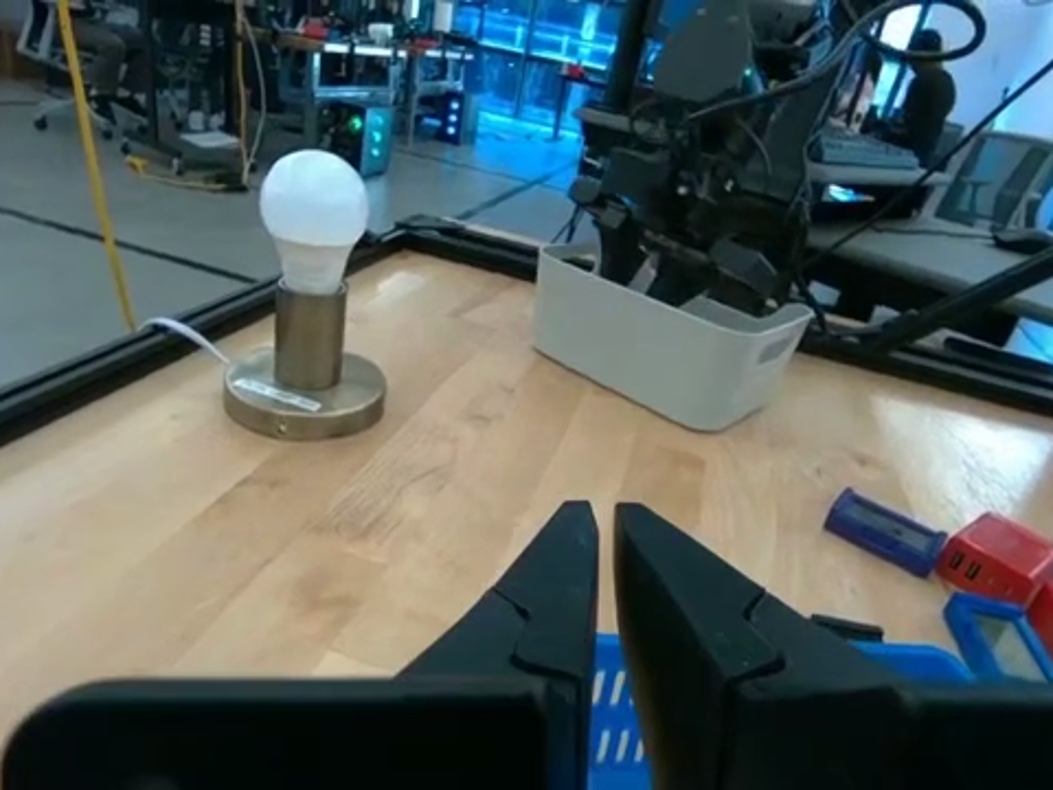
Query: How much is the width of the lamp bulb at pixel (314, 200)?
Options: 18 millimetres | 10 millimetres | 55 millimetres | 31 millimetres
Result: 55 millimetres
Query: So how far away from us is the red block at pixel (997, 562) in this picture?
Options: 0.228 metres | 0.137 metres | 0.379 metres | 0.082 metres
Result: 0.379 metres
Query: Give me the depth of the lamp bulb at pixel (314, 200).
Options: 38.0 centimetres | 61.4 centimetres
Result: 38.0 centimetres
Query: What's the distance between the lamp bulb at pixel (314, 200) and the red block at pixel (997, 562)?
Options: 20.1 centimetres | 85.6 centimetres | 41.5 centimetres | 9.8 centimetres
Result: 41.5 centimetres
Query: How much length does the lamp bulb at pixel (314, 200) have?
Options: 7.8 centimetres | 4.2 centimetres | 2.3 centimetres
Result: 7.8 centimetres
